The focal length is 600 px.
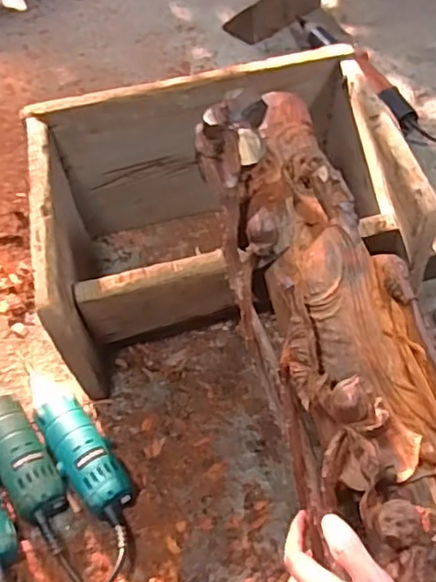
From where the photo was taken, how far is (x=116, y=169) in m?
0.82

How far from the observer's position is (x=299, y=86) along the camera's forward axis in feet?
2.50

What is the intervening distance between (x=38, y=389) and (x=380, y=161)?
1.613ft

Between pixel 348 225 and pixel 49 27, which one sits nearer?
pixel 348 225

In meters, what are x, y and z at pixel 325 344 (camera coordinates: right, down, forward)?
(0.090, 0.045, 0.495)

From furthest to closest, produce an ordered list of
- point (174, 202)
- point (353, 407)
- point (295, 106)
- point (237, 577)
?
point (174, 202), point (237, 577), point (295, 106), point (353, 407)

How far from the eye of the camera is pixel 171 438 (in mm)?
731

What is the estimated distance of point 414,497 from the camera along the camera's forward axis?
1.556 feet

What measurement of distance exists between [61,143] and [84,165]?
0.154 feet

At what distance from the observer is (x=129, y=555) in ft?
2.17

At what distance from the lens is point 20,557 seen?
2.198ft

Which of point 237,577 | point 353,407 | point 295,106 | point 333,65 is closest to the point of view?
point 353,407

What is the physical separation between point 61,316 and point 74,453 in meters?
0.17

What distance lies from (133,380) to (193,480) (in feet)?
0.50

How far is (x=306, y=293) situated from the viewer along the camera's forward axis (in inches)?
19.78

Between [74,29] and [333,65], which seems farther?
[74,29]

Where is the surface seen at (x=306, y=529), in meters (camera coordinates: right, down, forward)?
(0.071, 0.191, 0.484)

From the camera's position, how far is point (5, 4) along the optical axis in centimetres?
132.9

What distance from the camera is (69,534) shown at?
679mm

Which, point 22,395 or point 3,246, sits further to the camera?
point 3,246

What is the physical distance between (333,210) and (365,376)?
0.14 meters

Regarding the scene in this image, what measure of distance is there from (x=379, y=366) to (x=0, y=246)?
0.66 metres

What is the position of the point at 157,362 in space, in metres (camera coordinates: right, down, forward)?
(-0.077, 0.092, 0.793)
